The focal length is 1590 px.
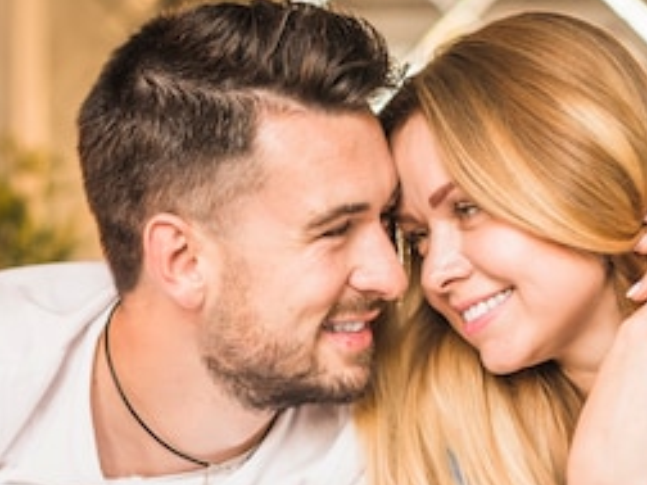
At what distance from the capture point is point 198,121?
1549mm

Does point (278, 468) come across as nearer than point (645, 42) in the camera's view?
Yes

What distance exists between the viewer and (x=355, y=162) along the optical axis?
1.53m

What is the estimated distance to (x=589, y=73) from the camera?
5.02 ft

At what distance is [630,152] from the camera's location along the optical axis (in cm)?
152

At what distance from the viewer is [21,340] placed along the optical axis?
156 centimetres

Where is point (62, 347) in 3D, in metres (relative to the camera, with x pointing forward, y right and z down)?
(1.57, -0.26, 0.10)

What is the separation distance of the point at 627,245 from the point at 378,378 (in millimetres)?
301

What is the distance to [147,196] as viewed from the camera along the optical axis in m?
1.58

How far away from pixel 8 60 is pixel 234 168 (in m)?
3.13

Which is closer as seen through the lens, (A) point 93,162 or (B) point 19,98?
(A) point 93,162

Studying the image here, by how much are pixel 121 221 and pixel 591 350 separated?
0.50m

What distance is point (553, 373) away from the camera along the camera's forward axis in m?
1.70

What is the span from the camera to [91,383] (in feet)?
5.21

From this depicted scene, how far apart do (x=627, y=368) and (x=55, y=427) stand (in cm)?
56

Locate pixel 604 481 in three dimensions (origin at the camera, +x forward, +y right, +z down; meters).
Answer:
(1.39, 0.25, 0.21)

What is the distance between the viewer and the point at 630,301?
62.6 inches

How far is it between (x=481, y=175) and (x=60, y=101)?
10.9 ft

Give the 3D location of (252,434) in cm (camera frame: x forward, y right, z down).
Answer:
(159, -7, 19)

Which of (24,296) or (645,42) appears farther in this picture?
(645,42)

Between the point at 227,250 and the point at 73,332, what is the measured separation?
0.62 ft
